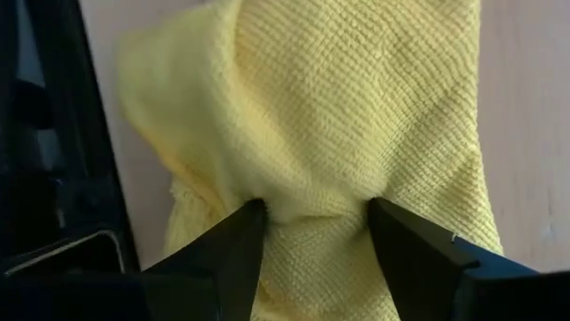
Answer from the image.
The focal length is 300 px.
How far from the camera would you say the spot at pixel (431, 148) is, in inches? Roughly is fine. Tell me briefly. The camera sees the spot at pixel (431, 148) at a depth of 4 in.
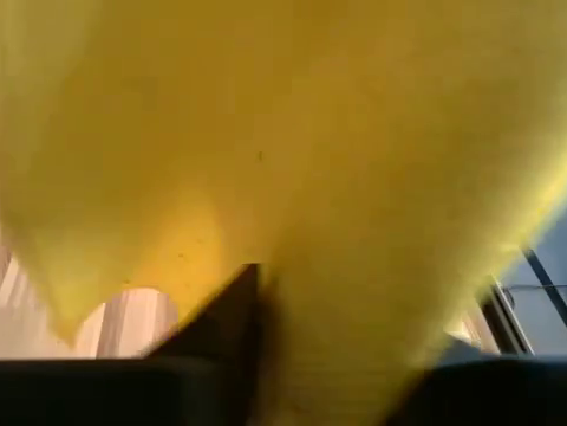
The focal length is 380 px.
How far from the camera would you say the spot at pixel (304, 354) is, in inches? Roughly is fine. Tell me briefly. The camera sees the spot at pixel (304, 354) at a depth of 3 in.
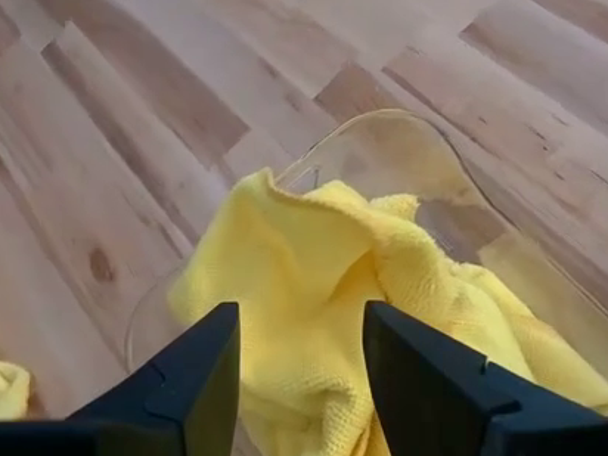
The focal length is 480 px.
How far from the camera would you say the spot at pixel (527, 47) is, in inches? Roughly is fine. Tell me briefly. The camera sees the spot at pixel (527, 47) at a depth of 12 in.
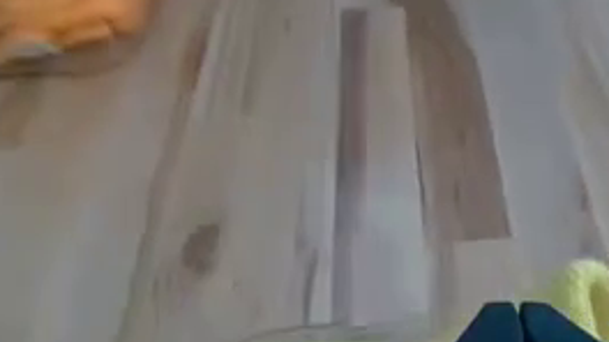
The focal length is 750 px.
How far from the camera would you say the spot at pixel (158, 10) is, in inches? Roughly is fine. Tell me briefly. The camera sees the spot at pixel (158, 10) at a depth of 22 in.
